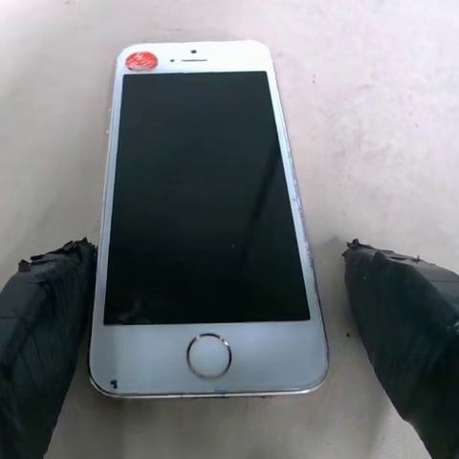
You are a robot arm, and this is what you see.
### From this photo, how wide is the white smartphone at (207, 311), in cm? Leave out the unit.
5.5

